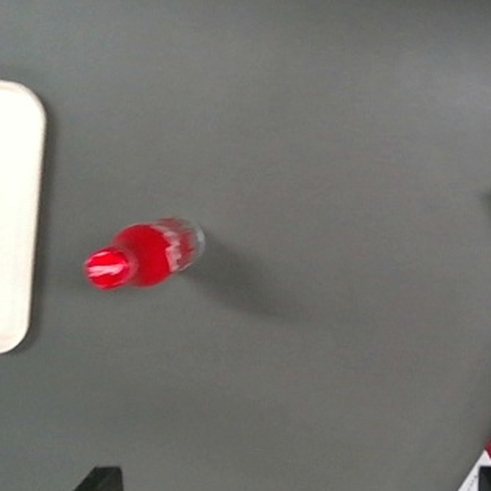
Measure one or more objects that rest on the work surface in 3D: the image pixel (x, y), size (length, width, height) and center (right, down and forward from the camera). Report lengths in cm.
- red bottle: [141, 254]; [4.8, 4.7, 18.7]; [-7.3, 0.3, 52.4] cm

